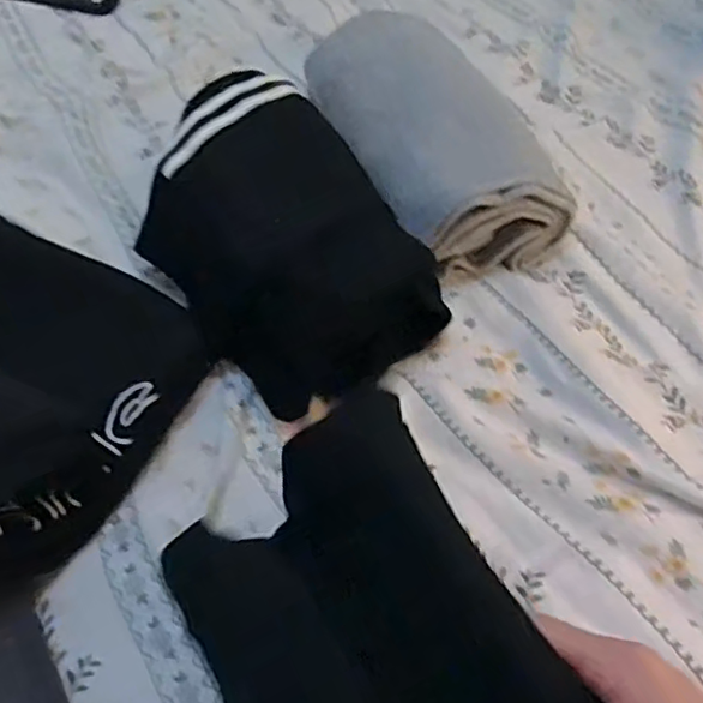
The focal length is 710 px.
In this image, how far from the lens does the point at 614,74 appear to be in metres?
0.66

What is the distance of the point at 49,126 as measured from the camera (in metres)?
0.63

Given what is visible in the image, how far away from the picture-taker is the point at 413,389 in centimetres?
47.5

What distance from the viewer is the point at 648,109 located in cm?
62.3

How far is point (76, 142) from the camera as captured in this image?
624 mm

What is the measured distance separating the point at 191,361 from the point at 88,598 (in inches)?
6.30

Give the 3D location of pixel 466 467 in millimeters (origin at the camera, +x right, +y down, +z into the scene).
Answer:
(72, 73, 446)

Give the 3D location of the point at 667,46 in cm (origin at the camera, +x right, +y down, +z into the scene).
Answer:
(30.3, -29.3, 66.9)

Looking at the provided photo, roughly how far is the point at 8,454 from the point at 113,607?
109mm

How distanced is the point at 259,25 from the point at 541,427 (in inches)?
20.95

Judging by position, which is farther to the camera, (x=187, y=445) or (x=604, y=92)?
(x=604, y=92)

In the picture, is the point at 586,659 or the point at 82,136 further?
the point at 82,136

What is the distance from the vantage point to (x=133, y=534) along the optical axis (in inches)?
17.10

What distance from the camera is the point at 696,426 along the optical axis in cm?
45.4

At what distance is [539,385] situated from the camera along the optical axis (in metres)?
0.47

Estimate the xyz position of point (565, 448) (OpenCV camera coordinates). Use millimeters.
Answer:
(135, 61, 445)

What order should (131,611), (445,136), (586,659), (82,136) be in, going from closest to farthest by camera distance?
1. (586,659)
2. (131,611)
3. (445,136)
4. (82,136)

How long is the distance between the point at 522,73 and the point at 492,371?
0.34m

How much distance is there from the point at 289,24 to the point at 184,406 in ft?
1.51

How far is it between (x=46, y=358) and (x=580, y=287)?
1.237ft

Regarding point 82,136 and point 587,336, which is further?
point 82,136

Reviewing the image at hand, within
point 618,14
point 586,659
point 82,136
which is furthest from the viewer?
point 618,14

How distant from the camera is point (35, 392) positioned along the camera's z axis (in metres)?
0.45
